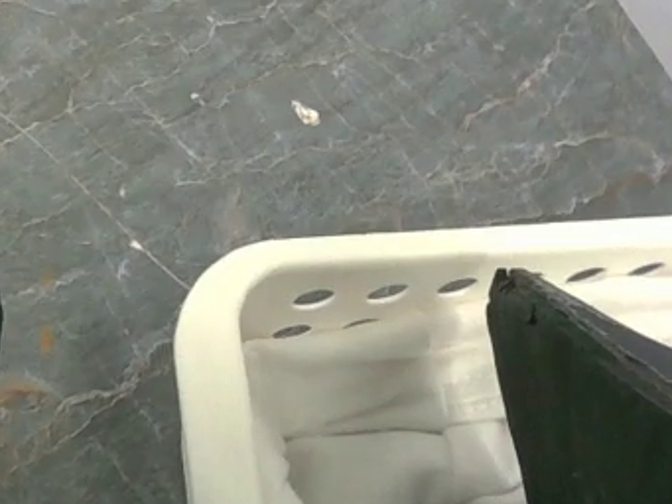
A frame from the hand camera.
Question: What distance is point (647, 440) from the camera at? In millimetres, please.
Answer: Depth: 95 mm.

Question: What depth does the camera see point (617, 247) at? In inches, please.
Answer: It's about 6.5 in away.

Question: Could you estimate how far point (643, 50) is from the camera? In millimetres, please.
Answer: Its depth is about 333 mm.

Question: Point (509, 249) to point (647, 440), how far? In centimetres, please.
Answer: 7.4 cm

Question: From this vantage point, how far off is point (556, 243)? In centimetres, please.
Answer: I'd estimate 16.5 cm.

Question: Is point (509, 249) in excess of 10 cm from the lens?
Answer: yep

